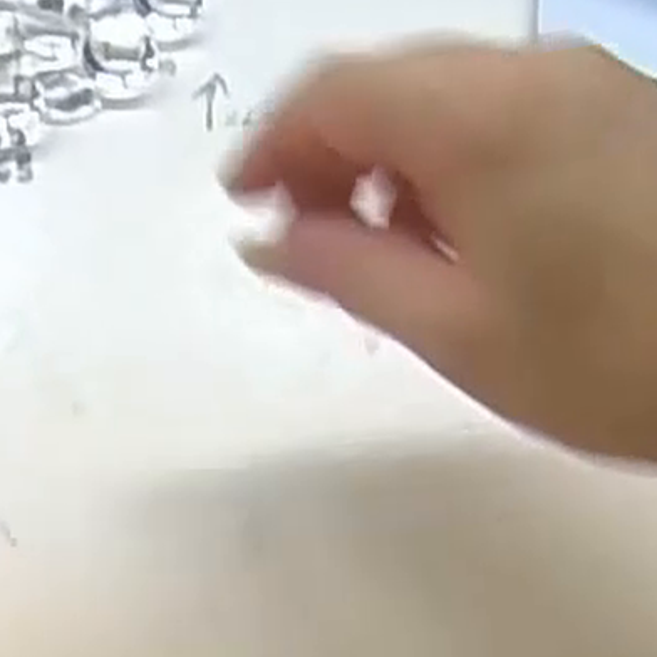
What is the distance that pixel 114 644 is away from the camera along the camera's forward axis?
289 mm

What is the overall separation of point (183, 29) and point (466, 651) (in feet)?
0.679

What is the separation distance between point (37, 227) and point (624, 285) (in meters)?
0.185

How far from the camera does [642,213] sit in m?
0.229

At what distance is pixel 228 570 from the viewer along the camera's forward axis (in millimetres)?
298

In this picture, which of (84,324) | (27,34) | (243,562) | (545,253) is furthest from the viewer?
(27,34)

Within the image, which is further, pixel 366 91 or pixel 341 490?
pixel 341 490

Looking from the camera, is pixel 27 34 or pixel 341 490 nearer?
pixel 341 490

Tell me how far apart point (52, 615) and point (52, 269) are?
0.099m

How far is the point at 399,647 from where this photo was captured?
296 millimetres

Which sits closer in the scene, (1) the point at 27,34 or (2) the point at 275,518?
(2) the point at 275,518

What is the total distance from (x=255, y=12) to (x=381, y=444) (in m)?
0.162

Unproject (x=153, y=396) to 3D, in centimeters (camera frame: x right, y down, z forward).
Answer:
(-4.4, 1.7, 32.5)

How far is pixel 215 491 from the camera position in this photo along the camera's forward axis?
0.308 m

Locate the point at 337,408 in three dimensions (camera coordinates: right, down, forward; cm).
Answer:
(0.2, 1.9, 31.5)

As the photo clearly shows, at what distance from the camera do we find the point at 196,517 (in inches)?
11.99

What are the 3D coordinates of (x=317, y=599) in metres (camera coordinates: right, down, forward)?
(-0.003, 0.062, 0.297)

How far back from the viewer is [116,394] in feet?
1.068

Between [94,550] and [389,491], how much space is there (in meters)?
0.070

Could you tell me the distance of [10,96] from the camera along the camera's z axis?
1.239 ft

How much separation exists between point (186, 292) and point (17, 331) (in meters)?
0.044

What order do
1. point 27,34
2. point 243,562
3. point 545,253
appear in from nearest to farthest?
point 545,253, point 243,562, point 27,34

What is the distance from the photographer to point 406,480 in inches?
11.93
